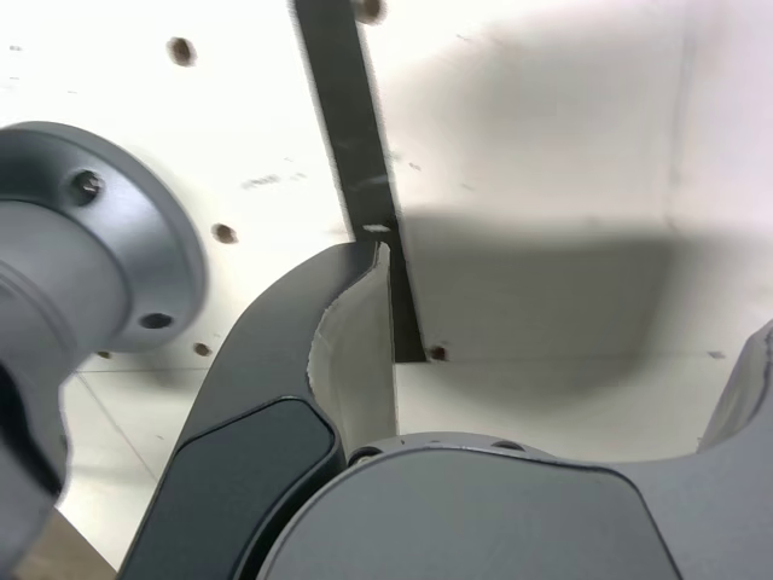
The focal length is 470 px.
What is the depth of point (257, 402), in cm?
7.5
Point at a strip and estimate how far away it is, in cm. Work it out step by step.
Location: (356, 146)
Edge pixels: (340, 185), (387, 173)
Apparent span = sqrt((387 - 340)^2 + (185 - 173)^2) = 49 px
Actual span: about 1.8 cm
Depth = focal length * actual span / apparent span = 470 * 1.8 / 49 = 17.3 cm
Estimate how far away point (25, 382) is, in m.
0.142
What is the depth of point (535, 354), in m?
0.201
